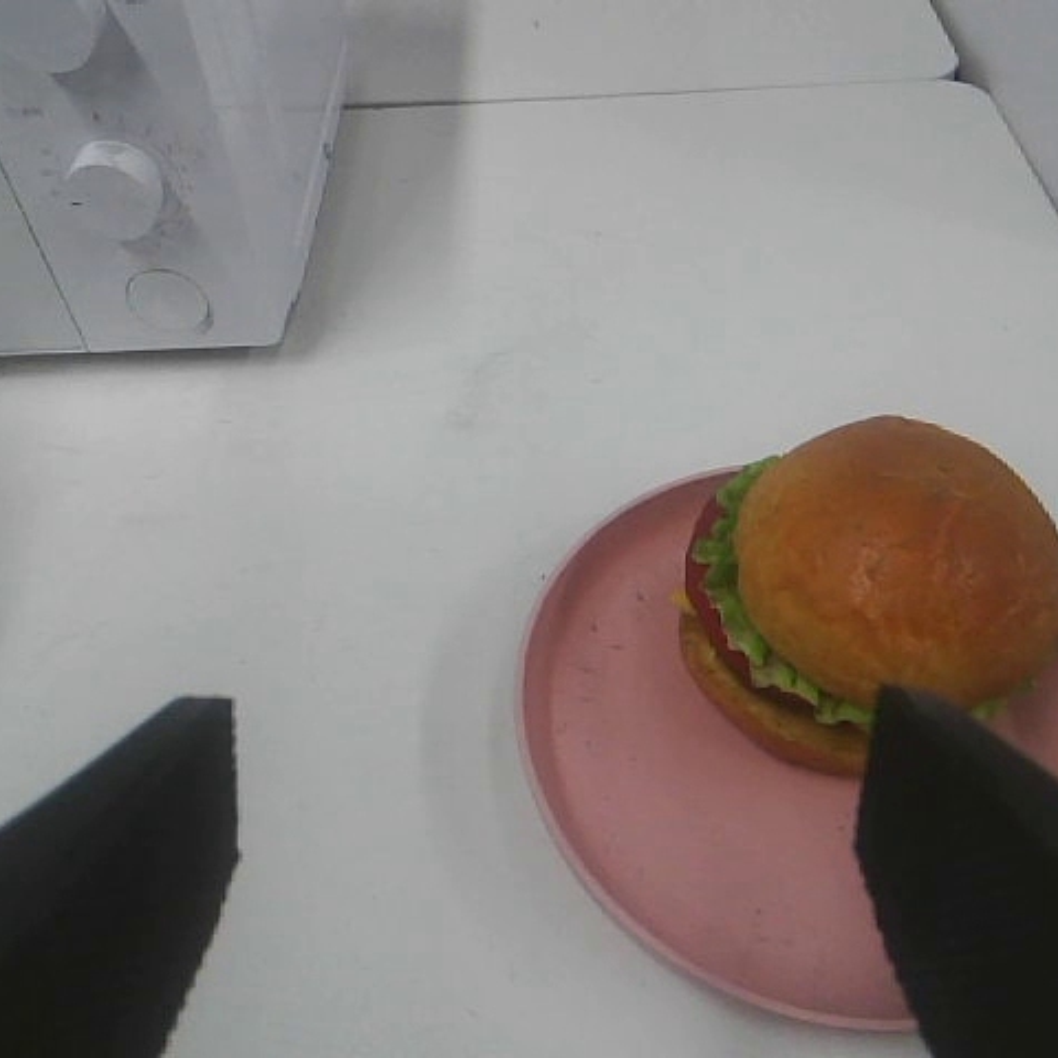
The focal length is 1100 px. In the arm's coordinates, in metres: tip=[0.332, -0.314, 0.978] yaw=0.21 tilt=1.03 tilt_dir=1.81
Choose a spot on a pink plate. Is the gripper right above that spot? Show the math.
Pink plate: pixel (602, 717)
Where the gripper would land: below the picture
Offset right in the picture ≈ 0.017 m
Offset up in the picture ≈ 0.129 m
Picture right, in the arm's axes = (cos(yaw), sin(yaw)) = (cos(0.21), sin(0.21)) = (0.978, 0.208)
Picture up, in the arm's axes = (-sin(yaw), cos(yaw)) = (-0.208, 0.978)
Move = offset right * picture right + offset up * picture up = 0.017 * (0.978, 0.208) + 0.129 * (-0.208, 0.978) = (-0.010, 0.130) m
Target = tip + move = (0.332, -0.314) + (-0.010, 0.130) = (0.322, -0.184) m
Length of the move = sqrt((-0.010)^2 + 0.130^2) = 0.130 m
Lined up (within 0.02 m)? 0.130 >= 0.02, so no
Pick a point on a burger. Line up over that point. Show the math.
Burger: pixel (891, 578)
Where the gripper would land: below the picture
Offset right in the picture ≈ 0.100 m
Offset up in the picture ≈ 0.127 m
Picture right, in the arm's axes = (cos(yaw), sin(yaw)) = (cos(0.21), sin(0.21)) = (0.978, 0.208)
Picture up, in the arm's axes = (-sin(yaw), cos(yaw)) = (-0.208, 0.978)
Move = offset right * picture right + offset up * picture up = 0.100 * (0.978, 0.208) + 0.127 * (-0.208, 0.978) = (0.071, 0.145) m
Target = tip + move = (0.332, -0.314) + (0.071, 0.145) = (0.403, -0.169) m
Length of the move = sqrt(0.071^2 + 0.145^2) = 0.161 m
Lined up already (within 0.02 m)? 0.161 >= 0.02, so no
